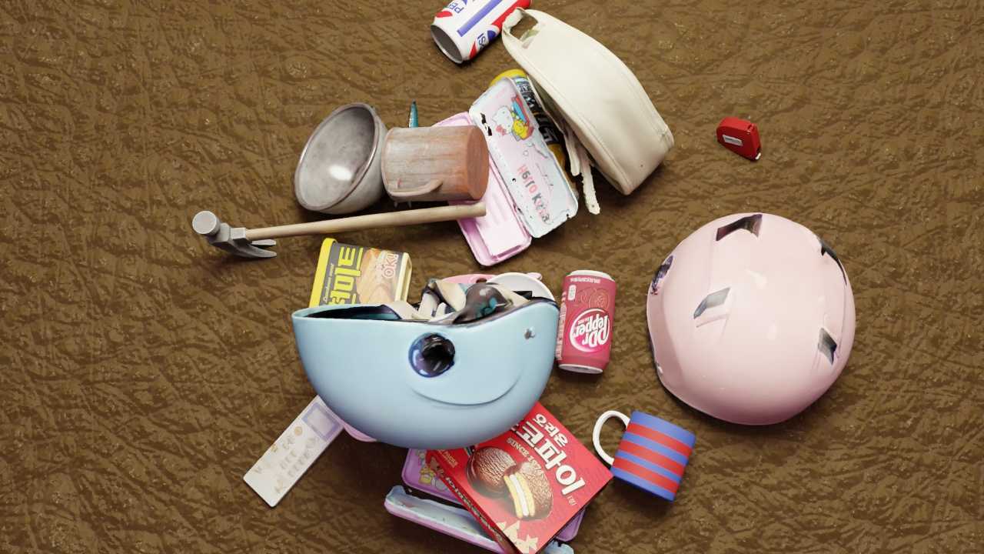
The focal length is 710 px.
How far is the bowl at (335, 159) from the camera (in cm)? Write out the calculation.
Edges: (345, 104), (345, 214)
True size ≈ 13.5 cm
Size in the image = 214 − 104 = 110 px
Depth = focal length × true size / size in the image = 710 × 13.5 / 110 = 87.1 cm
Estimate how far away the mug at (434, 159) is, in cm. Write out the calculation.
Edges: (381, 164), (489, 164)
True size ≈ 12.6 cm
Size in the image = 489 − 381 = 108 px
Depth = focal length × true size / size in the image = 710 × 12.6 / 108 = 82.8 cm
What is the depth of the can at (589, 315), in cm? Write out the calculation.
Edges: (591, 270), (580, 373)
True size ≈ 12.2 cm
Size in the image = √((591 − 580)² + (373 − 270)²) = 104 px
Depth = focal length × true size / size in the image = 710 × 12.2 / 104 = 83.3 cm
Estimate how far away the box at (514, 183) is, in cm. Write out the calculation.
Edges: (454, 115), (528, 247)
True size ≈ 18.9 cm
Size in the image = √((528 − 454)² + (247 − 115)²) = 151 px
Depth = focal length × true size / size in the image = 710 × 18.9 / 151 = 88.9 cm
